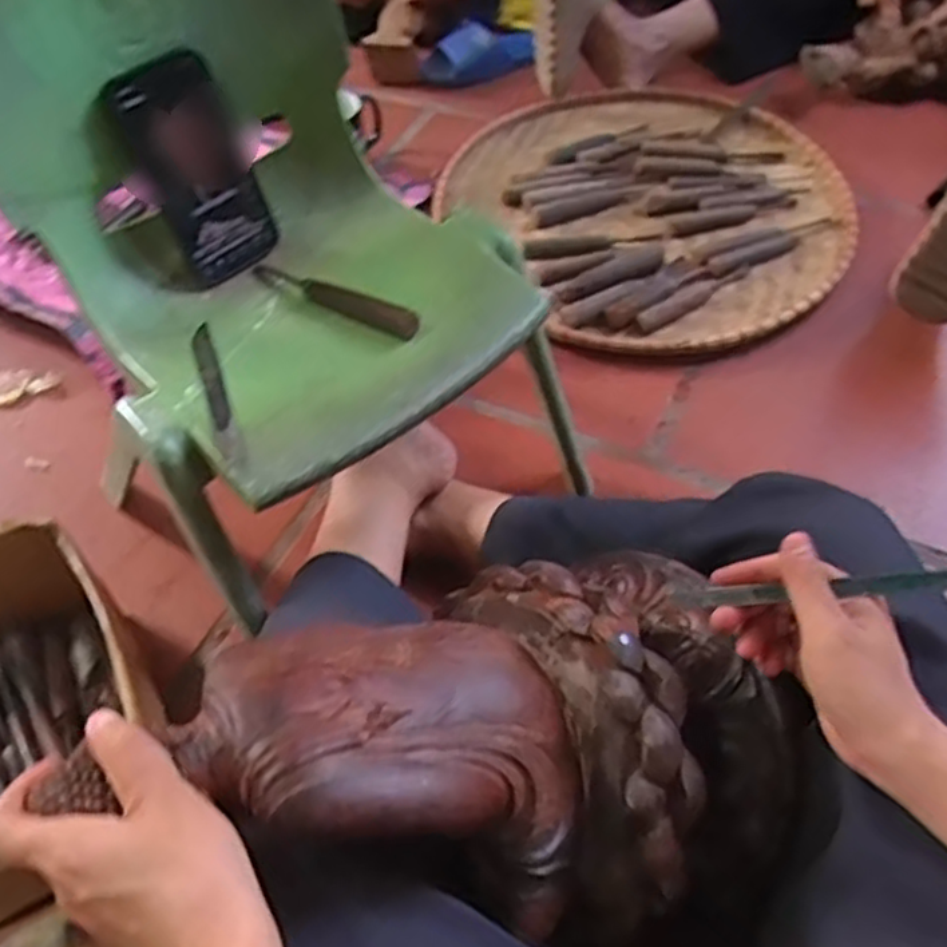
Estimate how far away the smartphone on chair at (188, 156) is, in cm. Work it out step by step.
Endpoints: (156, 59), (223, 283)
Physical size: about 18.1 cm
Size in pixels = sqrt((223 - 156)^2 + (283 - 59)^2) = 234 px
Focal length: about 880 px
Depth = focal length * physical size / size in pixels = 880 * 18.1 / 234 = 68.1 cm
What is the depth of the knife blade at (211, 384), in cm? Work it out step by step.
Endpoints: (197, 328), (226, 429)
Physical size: about 7.6 cm
Size in pixels = sqrt((226 - 197)^2 + (429 - 328)^2) = 105 px
Depth = focal length * physical size / size in pixels = 880 * 7.6 / 105 = 63.7 cm
